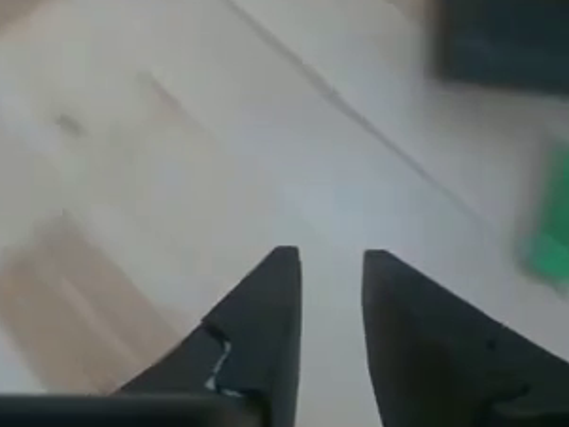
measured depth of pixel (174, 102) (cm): 21.7
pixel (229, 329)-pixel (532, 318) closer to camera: pixel (229, 329)
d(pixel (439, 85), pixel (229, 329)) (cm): 17.2
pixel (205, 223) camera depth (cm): 20.2
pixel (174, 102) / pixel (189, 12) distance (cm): 4.0
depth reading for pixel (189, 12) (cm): 23.0
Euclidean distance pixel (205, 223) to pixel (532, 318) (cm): 10.7
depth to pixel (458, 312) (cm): 8.0
